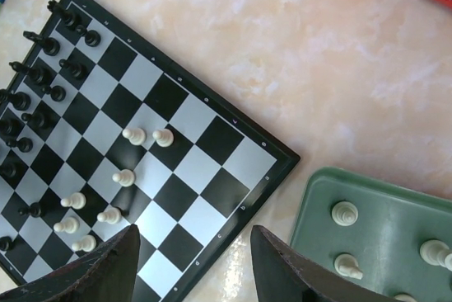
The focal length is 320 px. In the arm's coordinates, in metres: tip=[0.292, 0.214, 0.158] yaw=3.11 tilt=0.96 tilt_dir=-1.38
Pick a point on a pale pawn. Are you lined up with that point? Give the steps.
Pale pawn: at (136, 135)
Spot straight below the gripper: (241, 220)
Gap right in the image ≈ -0.093 m
Gap up in the image ≈ 0.074 m
Image right, in the arm's axes = (cos(yaw), sin(yaw)) = (cos(3.11), sin(3.11)) = (-1.000, 0.032)
Image up, in the arm's axes = (-sin(yaw), cos(yaw)) = (-0.032, -1.000)
Move = gap right · image right + gap up · image up = -0.093 · (-1.000, 0.032) + 0.074 · (-0.032, -1.000) = (0.091, -0.077) m
Goal = tip + move = (0.292, 0.214) + (0.091, -0.077) = (0.383, 0.137) m
Length of the move = √(0.091² + (-0.077)²) = 0.119 m
Lined up (within 0.02 m)? 0.119 ≥ 0.02, so no
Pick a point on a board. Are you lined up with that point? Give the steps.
Board: at (200, 187)
Spot straight below the gripper: (241, 220)
Gap right in the image ≈ -0.036 m
Gap up in the image ≈ 0.027 m
Image right, in the arm's axes = (cos(yaw), sin(yaw)) = (cos(3.11), sin(3.11)) = (-1.000, 0.032)
Image up, in the arm's axes = (-sin(yaw), cos(yaw)) = (-0.032, -1.000)
Move = gap right · image right + gap up · image up = -0.036 · (-1.000, 0.032) + 0.027 · (-0.032, -1.000) = (0.035, -0.028) m
Goal = tip + move = (0.292, 0.214) + (0.035, -0.028) = (0.327, 0.186) m
Length of the move = √(0.035² + (-0.028)²) = 0.045 m
Lined up (within 0.02 m)? 0.045 ≥ 0.02, so no
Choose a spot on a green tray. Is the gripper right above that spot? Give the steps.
Green tray: at (399, 218)
Spot straight below the gripper: (241, 220)
Gap right in the image ≈ 0.123 m
Gap up in the image ≈ 0.004 m
Image right, in the arm's axes = (cos(yaw), sin(yaw)) = (cos(3.11), sin(3.11)) = (-1.000, 0.032)
Image up, in the arm's axes = (-sin(yaw), cos(yaw)) = (-0.032, -1.000)
Move = gap right · image right + gap up · image up = 0.123 · (-1.000, 0.032) + 0.004 · (-0.032, -1.000) = (-0.123, 0.000) m
Goal = tip + move = (0.292, 0.214) + (-0.123, 0.000) = (0.169, 0.214) m
Length of the move = √((-0.123)² + 0.000²) = 0.123 m
Lined up (within 0.02 m)? 0.123 ≥ 0.02, so no
